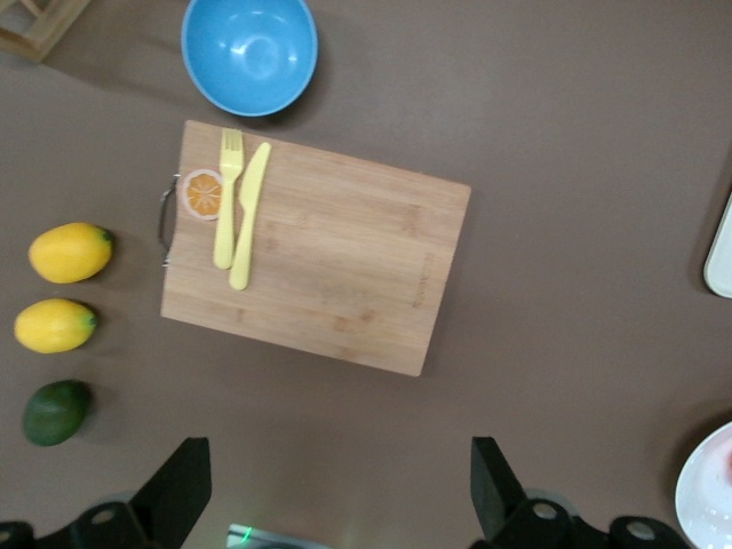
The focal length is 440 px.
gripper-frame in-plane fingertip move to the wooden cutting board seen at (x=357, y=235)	Left 0.005 metres; up 0.082 metres.
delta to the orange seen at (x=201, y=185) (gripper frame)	Left 0.180 metres; up 0.138 metres; forward 0.348 metres.
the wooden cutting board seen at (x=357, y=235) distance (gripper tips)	0.367 metres.
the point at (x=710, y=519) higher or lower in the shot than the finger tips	Lower.
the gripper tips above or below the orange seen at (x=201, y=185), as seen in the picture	Below.
